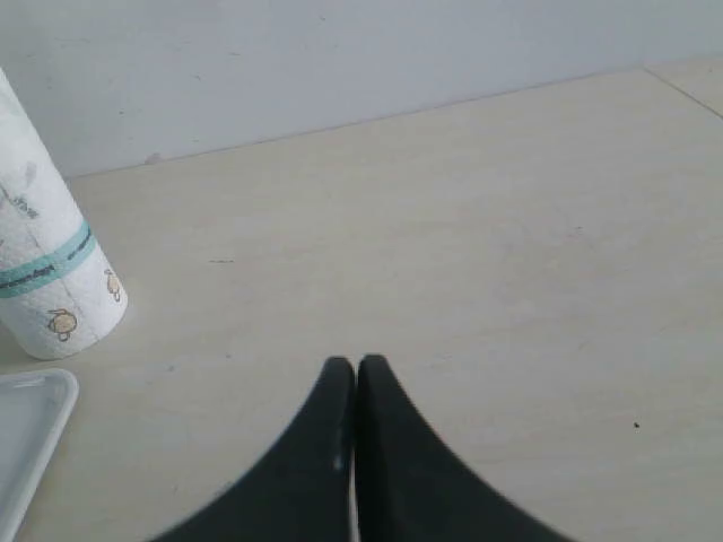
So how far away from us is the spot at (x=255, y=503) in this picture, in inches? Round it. around 3 in
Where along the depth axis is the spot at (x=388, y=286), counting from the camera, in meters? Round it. around 0.42 m
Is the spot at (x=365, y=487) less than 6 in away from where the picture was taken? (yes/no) yes
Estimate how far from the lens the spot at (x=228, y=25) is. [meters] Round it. around 0.59 m
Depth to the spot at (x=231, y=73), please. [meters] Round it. around 0.62 m
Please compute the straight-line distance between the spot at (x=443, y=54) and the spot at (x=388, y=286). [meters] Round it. around 0.33 m
